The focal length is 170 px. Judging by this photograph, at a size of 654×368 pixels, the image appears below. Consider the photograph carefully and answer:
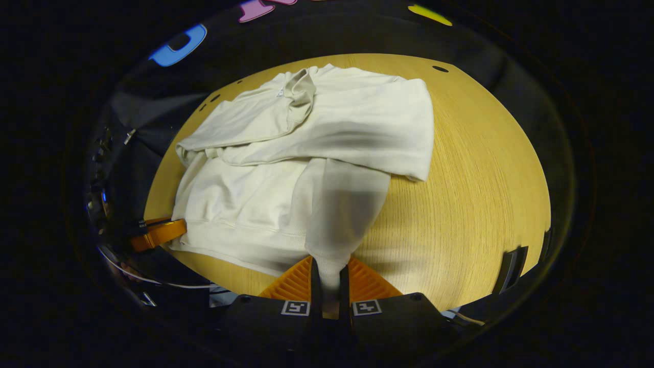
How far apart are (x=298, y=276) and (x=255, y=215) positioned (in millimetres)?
115

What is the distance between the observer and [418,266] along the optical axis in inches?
5.33

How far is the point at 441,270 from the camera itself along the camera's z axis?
126 mm

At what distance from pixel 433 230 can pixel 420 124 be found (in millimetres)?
158

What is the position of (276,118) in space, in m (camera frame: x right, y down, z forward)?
(-0.093, -0.142, 0.263)

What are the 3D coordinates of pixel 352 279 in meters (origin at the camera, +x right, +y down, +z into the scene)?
(0.017, 0.073, 0.098)

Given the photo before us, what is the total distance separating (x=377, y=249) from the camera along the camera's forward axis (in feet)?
0.506

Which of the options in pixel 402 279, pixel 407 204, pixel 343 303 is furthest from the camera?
pixel 407 204

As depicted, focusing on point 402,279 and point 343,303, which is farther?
point 402,279

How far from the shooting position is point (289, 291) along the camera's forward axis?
82mm

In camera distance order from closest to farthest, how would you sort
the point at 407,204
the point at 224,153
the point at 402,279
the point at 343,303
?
the point at 343,303, the point at 402,279, the point at 407,204, the point at 224,153

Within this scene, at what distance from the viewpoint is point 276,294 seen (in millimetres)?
77

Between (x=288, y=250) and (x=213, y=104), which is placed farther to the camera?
(x=213, y=104)

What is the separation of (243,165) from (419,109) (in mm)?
294

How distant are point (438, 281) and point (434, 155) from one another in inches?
7.06

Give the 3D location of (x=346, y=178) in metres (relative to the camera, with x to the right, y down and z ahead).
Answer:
(0.020, -0.012, 0.175)

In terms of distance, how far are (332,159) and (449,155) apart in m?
0.166

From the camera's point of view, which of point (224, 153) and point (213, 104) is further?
point (213, 104)

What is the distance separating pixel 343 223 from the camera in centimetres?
15.4

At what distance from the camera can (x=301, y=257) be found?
153 millimetres

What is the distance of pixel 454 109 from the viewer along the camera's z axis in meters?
0.211

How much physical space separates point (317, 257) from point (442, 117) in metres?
0.302

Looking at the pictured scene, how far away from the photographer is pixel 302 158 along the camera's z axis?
0.206 metres
